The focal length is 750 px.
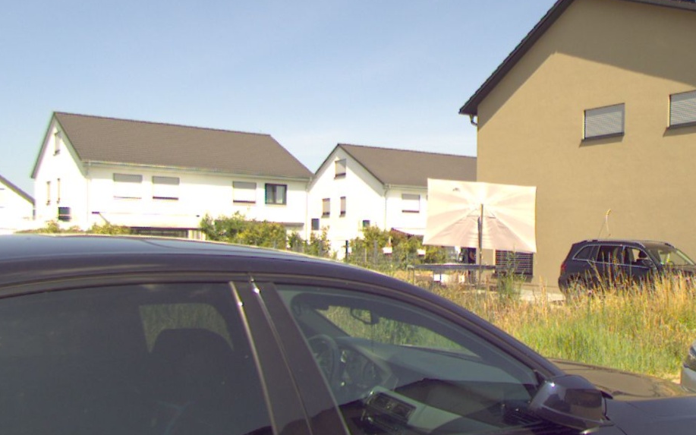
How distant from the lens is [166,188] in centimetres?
4538

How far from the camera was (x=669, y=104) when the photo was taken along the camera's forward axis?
1900 centimetres

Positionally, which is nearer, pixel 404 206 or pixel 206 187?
pixel 206 187

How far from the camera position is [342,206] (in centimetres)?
5816

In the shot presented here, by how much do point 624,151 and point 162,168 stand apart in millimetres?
30504

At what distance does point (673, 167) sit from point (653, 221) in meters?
1.47

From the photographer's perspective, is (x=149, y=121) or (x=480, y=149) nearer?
(x=480, y=149)

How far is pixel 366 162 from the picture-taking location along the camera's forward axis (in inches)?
2188

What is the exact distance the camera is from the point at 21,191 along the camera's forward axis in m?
65.1

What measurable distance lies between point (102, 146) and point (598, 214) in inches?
1255

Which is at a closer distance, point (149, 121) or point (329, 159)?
point (149, 121)

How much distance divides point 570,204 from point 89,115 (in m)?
36.1

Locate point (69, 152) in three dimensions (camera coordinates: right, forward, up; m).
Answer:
(-15.73, 45.38, 3.49)

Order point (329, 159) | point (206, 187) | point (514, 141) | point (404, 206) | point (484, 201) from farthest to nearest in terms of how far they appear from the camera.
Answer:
point (329, 159) > point (404, 206) > point (206, 187) > point (514, 141) > point (484, 201)

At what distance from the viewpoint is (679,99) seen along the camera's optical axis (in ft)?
61.7

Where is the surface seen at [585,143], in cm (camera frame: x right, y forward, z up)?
(696, 2150, 209)

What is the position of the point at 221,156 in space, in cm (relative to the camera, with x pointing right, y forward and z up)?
(-775, 4864, 365)

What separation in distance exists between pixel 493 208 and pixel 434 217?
68.0 inches

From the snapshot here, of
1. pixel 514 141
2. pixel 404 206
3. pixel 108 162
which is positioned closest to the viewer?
pixel 514 141

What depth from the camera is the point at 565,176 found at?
22.2 metres

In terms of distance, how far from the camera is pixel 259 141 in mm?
53698

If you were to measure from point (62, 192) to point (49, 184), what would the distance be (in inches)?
133

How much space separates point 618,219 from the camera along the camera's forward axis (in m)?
20.4
